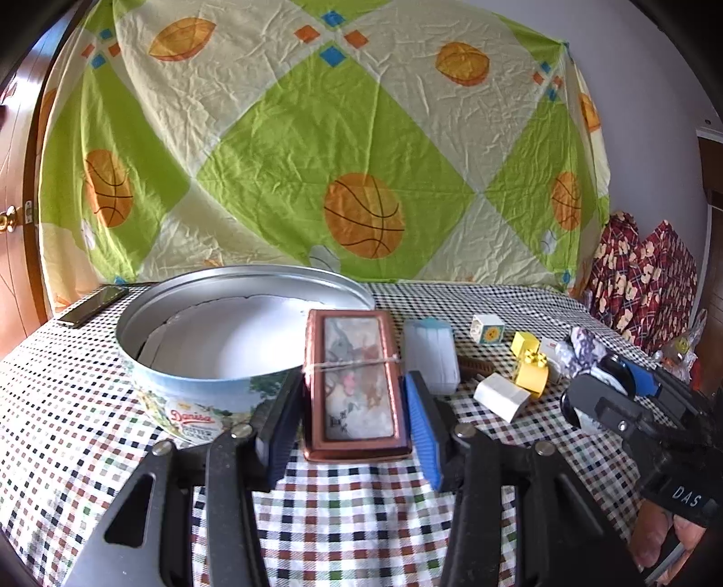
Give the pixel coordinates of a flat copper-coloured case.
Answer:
(355, 384)

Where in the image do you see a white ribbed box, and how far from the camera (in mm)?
(429,355), 257 mm

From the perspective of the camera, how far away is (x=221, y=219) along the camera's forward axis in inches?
17.41

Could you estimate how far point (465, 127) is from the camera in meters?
0.430

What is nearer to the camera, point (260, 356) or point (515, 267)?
point (260, 356)

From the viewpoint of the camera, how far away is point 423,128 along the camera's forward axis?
0.421 metres

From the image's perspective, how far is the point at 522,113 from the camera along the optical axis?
425 millimetres

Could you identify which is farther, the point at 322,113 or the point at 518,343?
the point at 322,113

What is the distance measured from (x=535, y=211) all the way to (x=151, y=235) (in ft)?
2.741

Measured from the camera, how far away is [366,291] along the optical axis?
0.299 metres

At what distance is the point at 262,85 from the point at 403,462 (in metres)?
0.548

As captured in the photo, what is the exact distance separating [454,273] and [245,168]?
0.472 meters

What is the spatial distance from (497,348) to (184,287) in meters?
0.430

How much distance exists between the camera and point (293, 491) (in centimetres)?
14.3

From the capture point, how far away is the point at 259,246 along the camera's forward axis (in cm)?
48.3

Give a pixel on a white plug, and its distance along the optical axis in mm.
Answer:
[502, 398], 215 mm

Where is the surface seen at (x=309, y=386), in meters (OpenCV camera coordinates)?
(-0.018, 0.032, 0.109)

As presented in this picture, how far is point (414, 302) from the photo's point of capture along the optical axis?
47.3cm

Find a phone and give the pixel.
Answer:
(92, 305)

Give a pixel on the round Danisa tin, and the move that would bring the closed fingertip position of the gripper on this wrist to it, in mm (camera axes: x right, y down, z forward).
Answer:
(198, 398), offset (-93, 19, 11)

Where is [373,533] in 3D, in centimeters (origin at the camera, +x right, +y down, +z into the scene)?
(1.1, 12.8, 11.9)

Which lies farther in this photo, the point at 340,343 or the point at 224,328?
the point at 224,328
